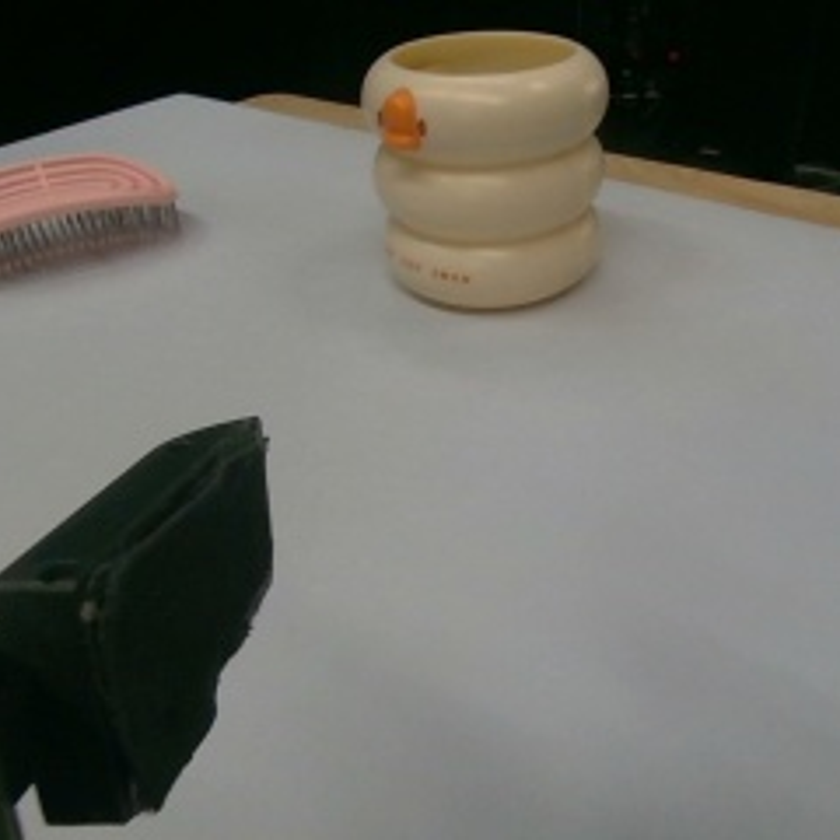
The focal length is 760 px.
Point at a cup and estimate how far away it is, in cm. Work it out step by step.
Position in the image: (488, 166)
Edge pixels: (376, 171), (600, 171)
Span in the image = 600 - 376 = 224 px
Physical span ~ 9.4 cm
Distance = focal length * physical span / span in the image = 760 * 9.4 / 224 = 31.9 cm
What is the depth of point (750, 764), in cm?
17.3
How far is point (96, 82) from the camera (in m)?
1.065
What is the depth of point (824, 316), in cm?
32.7
